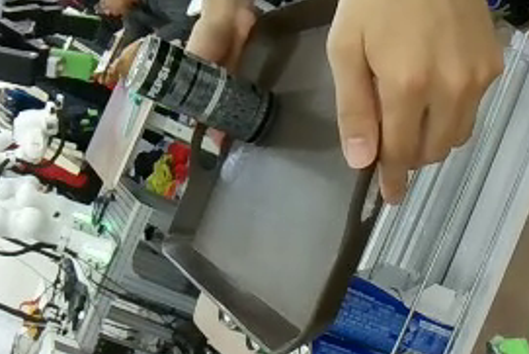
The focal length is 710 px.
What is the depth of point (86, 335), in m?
2.596
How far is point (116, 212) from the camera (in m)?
2.701
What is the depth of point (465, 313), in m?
0.599
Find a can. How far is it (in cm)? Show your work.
Pixel: (198, 88)
Opposite edges: (187, 117), (212, 64)
Size in pixels = sqrt((212 - 187)**2 + (117 - 64)**2) = 59 px
True size ~ 5.5 cm
Distance from the camera = focal length * true size / size in pixels = 710 * 5.5 / 59 = 66.2 cm
